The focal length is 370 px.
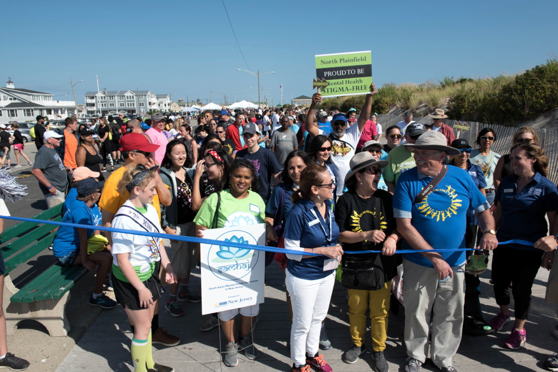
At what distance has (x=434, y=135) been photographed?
301 centimetres

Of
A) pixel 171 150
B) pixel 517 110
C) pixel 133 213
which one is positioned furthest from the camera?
pixel 517 110

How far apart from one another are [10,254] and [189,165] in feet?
7.12

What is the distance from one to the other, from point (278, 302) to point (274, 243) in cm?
119

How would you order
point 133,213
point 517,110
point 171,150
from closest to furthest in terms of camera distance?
point 133,213 → point 171,150 → point 517,110

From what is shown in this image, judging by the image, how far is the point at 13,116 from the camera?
75.3m

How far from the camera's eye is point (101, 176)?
285 inches

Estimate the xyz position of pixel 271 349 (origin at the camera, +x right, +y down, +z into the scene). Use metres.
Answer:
(-0.07, 1.57, 3.52)

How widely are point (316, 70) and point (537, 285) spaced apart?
439 centimetres

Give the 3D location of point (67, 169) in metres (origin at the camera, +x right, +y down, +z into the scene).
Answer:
(-4.91, -0.39, 8.53)

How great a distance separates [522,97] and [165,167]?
14.2 m

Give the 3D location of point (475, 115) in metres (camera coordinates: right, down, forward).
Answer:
(8.93, -3.20, 16.67)

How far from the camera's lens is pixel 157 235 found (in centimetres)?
290

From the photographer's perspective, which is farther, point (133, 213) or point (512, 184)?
point (512, 184)

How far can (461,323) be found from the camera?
316cm

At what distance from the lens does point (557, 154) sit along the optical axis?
9.37 m

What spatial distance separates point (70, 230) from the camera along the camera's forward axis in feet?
13.6

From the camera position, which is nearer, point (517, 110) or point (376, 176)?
point (376, 176)

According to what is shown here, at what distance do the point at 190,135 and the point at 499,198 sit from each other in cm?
897

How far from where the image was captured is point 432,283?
10.2 ft

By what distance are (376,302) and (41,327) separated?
3.46 m

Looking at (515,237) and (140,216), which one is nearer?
(140,216)

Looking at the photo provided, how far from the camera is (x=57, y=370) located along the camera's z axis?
3.21 m
